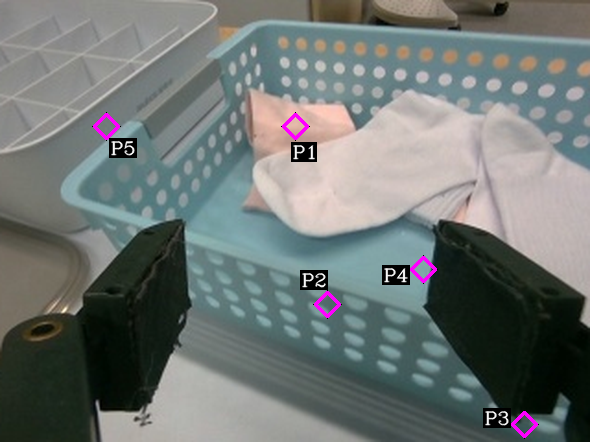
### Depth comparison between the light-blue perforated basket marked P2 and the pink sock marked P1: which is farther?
the pink sock

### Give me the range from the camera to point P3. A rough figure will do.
16 cm

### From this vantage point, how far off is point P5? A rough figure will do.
26 cm

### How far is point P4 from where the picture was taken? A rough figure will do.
23 cm

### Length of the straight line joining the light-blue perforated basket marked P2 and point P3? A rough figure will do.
9 cm

